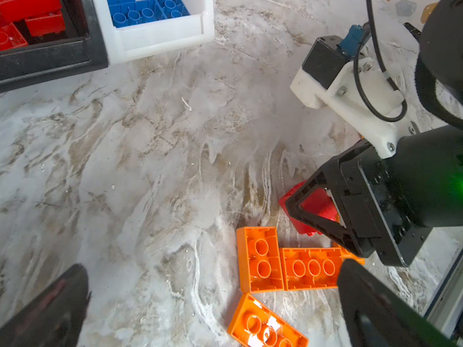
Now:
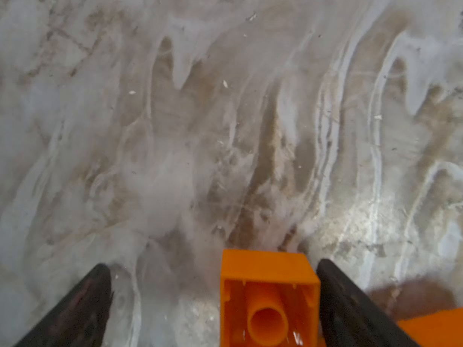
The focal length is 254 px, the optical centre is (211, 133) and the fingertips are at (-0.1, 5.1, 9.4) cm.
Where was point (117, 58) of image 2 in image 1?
[186, 150]
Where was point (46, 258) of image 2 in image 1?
[149, 244]
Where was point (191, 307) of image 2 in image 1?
[222, 262]
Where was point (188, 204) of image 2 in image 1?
[218, 212]
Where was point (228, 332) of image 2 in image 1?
[248, 251]
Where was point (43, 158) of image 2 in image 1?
[150, 192]
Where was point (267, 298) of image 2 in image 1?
[260, 236]
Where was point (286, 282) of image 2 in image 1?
[266, 228]
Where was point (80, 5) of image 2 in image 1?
[169, 127]
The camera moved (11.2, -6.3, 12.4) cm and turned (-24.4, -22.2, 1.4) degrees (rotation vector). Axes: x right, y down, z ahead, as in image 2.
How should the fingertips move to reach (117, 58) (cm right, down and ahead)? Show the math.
Same point in image 1: (186, 150)
Lens distortion: small
Corrected for the turn = (186, 150) rotated by (24.4, 22.2, -1.4) degrees = (289, 34)
Disparity in x = 289 - 117 = 172 px
Pixels from centre = 289 - 211 = 78 px
Depth = (focal length * move right - pixels from centre * move ahead) / disparity = (254 * 11.2 - 78 * 12.4) / 172 = (2844.8 - 967.2) / 172 = 1877.6 / 172 = 10.9 cm
Right of the camera ~ -4.0 cm
Down from the camera ~ -3.0 cm
From the fingertips = (right, down, depth) - fingertips = (-4.0, -3.0, 10.9) - (-0.1, 5.1, 9.4) = (-3.9, -8.1, 1.5) cm
Between the fingers? no
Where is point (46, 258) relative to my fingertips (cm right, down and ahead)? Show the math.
Same point in image 1: (149, 244)
Lens distortion: small
Corrected for the turn = (149, 244) rotated by (24.4, 22.2, -1.4) degrees = (252, 128)
Disparity in x = 252 - 46 = 206 px
Pixels from centre = 252 - 211 = 41 px
Depth = (focal length * move right - pixels from centre * move ahead) / disparity = (254 * 11.2 - 41 * 12.4) / 206 = (2844.8 - 508.4) / 206 = 2336.4 / 206 = 11.3 cm
Right of the camera ~ -7.4 cm
Down from the camera ~ 5.2 cm
From the fingertips = (right, down, depth) - fingertips = (-7.4, 5.2, 11.3) - (-0.1, 5.1, 9.4) = (-7.3, 0.1, 1.9) cm
Between the fingers? no
